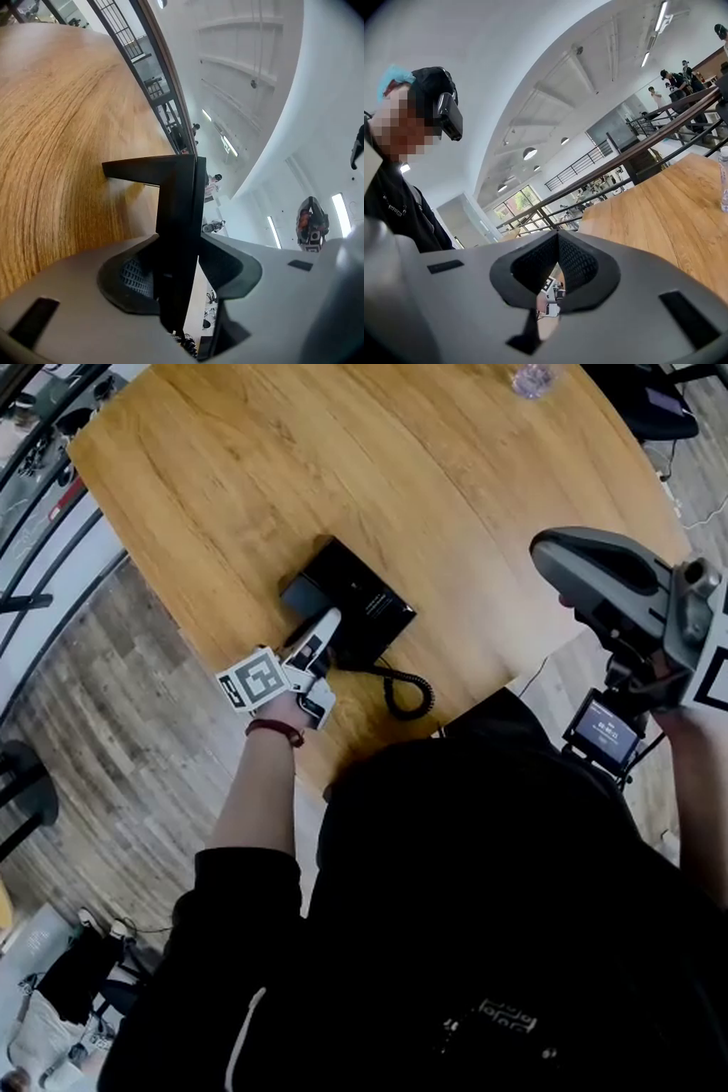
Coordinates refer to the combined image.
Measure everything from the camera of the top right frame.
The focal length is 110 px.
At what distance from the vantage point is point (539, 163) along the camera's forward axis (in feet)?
23.118

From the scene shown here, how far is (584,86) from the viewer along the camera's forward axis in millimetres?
3337

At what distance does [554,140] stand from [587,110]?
250.7 centimetres

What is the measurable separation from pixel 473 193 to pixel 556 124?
480.1cm

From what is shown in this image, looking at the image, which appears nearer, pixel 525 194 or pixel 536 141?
pixel 536 141

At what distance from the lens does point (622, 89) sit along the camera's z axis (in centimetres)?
327.0

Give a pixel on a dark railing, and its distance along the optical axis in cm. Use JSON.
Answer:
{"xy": [650, 140], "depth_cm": 54.1}

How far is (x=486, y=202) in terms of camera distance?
5.401 meters

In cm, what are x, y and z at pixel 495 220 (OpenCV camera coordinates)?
(-269.5, 202.8, 533.6)

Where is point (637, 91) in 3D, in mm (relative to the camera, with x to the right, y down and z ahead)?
(4081, -4228, 2948)

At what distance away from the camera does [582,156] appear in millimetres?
5873

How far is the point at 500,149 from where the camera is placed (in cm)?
391.2

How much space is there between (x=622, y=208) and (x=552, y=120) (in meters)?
5.082

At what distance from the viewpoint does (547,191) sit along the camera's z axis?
7.713 m

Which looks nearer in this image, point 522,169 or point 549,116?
point 549,116

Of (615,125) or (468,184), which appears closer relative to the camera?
(468,184)

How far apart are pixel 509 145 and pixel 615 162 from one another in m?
4.233

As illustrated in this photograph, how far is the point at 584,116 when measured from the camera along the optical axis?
190.15 inches
